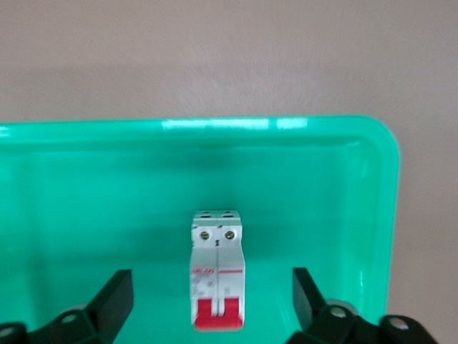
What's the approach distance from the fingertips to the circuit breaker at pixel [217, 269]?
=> 12 mm
